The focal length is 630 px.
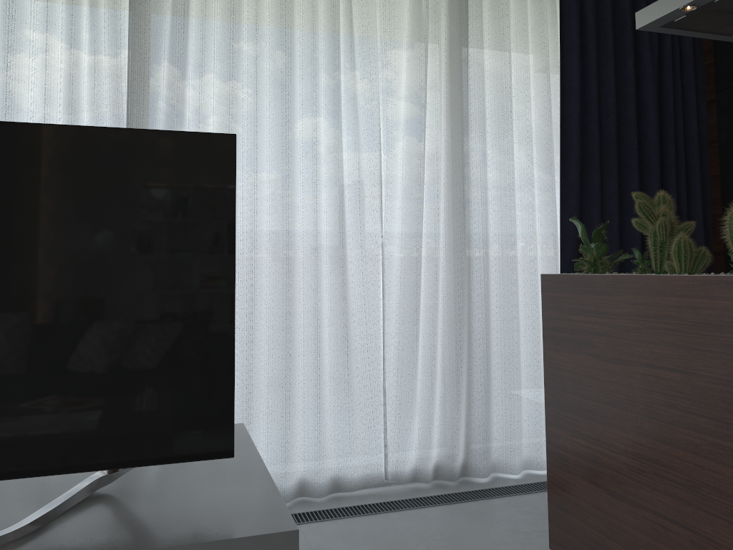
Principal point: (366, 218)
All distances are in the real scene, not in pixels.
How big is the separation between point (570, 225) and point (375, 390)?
1.26 m

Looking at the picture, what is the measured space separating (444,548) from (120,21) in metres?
2.41

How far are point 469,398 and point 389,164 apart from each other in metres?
1.17

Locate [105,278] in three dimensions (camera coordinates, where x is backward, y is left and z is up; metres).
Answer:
(-1.30, 0.54, -0.12)

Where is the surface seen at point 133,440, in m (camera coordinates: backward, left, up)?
(-1.30, 0.48, -0.46)

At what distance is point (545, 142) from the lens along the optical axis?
318cm

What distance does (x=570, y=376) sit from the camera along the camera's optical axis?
6.99ft

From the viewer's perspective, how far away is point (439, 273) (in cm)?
300

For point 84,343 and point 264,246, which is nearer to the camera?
point 84,343

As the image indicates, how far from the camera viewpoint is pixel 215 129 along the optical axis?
2.75m

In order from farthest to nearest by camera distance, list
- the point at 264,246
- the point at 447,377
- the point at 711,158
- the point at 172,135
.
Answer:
the point at 711,158 → the point at 447,377 → the point at 264,246 → the point at 172,135

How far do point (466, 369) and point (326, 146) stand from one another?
48.7 inches

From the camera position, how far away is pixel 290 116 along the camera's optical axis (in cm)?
277

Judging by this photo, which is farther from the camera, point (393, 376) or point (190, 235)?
point (393, 376)

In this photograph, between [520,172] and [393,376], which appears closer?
[393,376]

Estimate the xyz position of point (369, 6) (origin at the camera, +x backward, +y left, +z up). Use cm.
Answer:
(-296, -1, 99)

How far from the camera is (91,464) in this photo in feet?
4.16

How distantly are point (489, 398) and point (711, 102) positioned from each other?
2.03 metres

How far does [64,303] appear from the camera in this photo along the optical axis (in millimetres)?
1278

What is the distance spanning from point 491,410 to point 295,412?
3.13 feet

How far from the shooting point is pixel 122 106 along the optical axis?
8.59 ft

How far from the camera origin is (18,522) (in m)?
1.23

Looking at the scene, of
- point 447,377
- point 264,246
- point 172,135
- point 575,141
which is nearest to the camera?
point 172,135
